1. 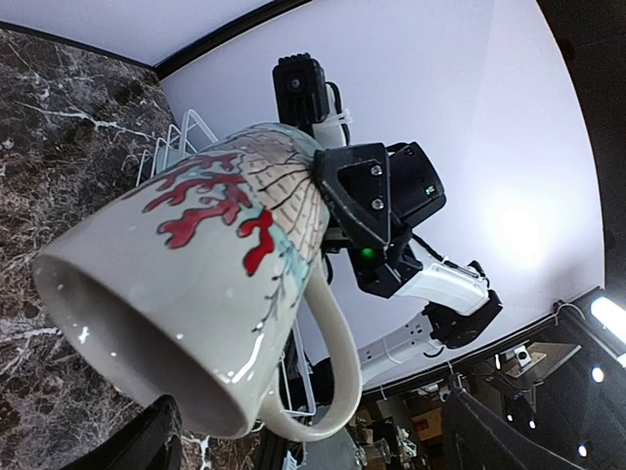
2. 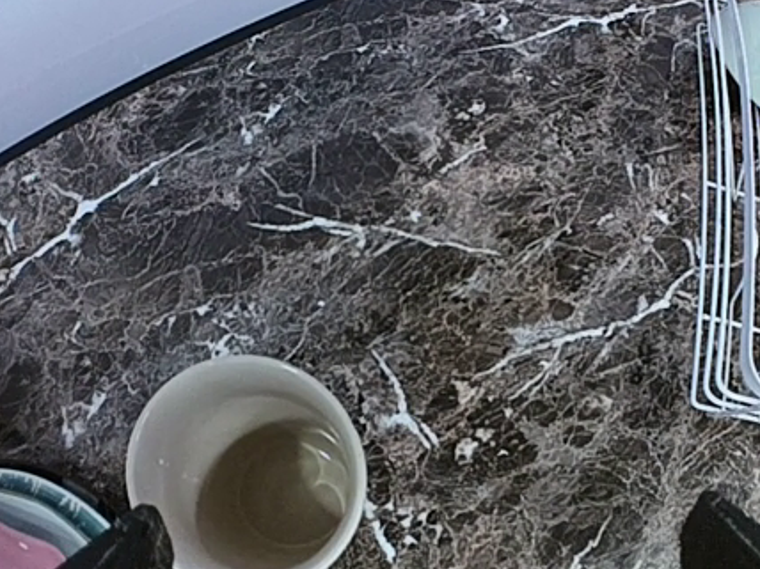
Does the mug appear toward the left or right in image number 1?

left

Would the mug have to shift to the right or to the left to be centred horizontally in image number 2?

right

